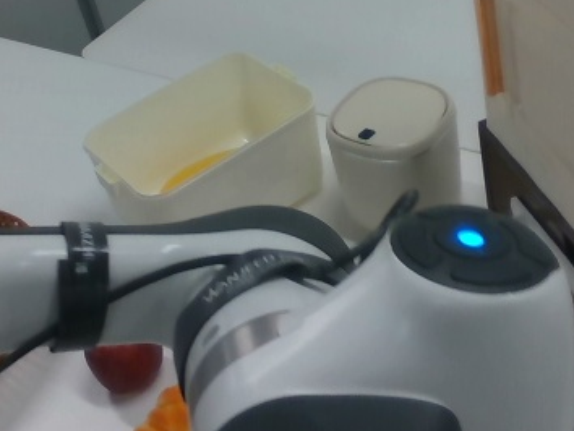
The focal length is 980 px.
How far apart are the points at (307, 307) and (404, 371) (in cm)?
6.1
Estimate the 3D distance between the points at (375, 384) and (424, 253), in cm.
5.7
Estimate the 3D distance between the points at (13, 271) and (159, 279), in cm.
7.4
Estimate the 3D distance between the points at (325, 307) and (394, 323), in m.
0.04
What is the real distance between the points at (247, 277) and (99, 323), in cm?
8.4
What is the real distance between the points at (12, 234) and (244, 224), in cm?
11.8
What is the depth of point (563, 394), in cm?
41.7
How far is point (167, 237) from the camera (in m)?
0.51
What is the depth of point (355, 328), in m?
0.41
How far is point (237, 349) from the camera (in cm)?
43.2
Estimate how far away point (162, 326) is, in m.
0.51
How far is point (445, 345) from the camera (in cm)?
39.8
